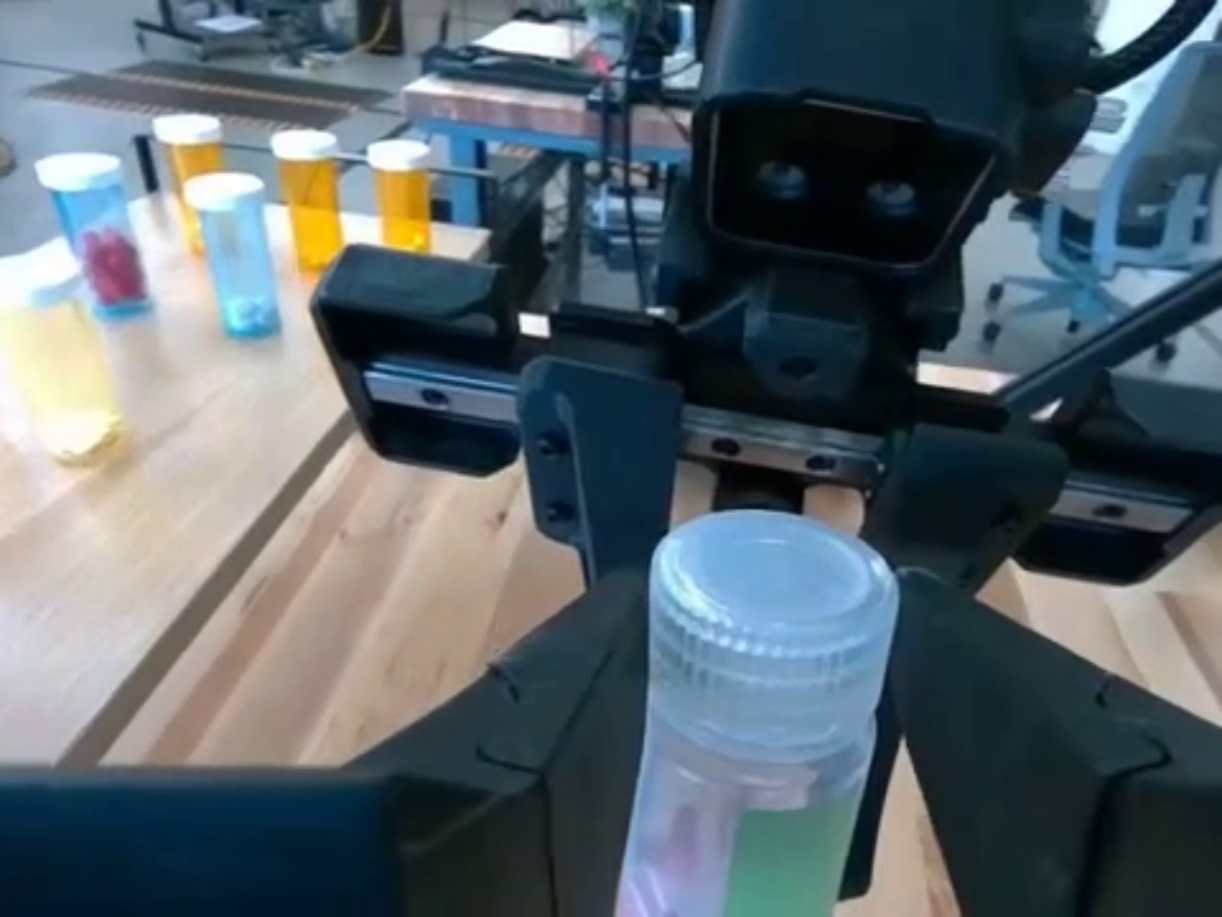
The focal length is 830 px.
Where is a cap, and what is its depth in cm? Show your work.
Position in the image: (772, 587)
Opposite edges: (773, 513), (773, 760)
Apparent size = 760 - 513 = 247 px
Physical size: about 3.3 cm
Distance = focal length * physical size / apparent size = 830 * 3.3 / 247 = 11.1 cm
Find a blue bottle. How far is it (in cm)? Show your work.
Position in the image: (225, 194)
Opposite edges: (221, 175), (243, 336)
Apparent size = sqrt((243 - 221)^2 + (336 - 175)^2) = 162 px
Physical size: about 6.3 cm
Distance = focal length * physical size / apparent size = 830 * 6.3 / 162 = 32.3 cm
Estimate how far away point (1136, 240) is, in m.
2.570
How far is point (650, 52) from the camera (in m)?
1.387
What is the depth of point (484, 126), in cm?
138.7
